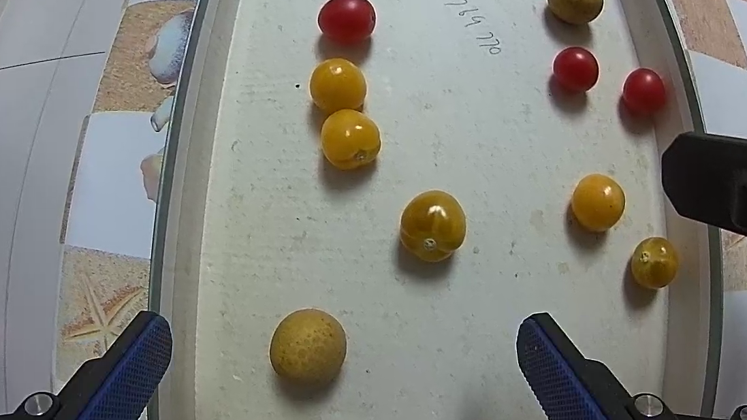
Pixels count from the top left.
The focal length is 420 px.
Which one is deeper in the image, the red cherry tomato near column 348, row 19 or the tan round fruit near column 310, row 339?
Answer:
the red cherry tomato
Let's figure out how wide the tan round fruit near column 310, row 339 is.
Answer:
2.5 centimetres
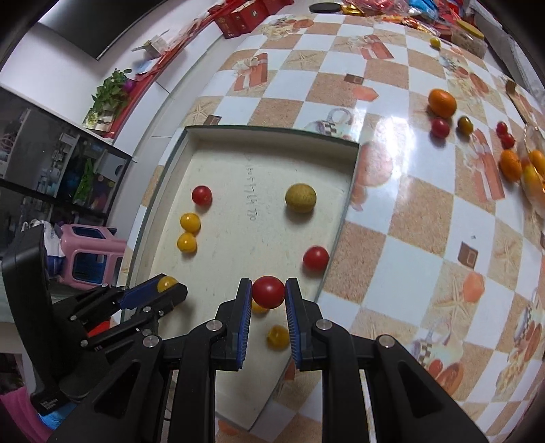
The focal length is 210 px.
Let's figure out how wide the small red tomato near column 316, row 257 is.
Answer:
2.1 centimetres
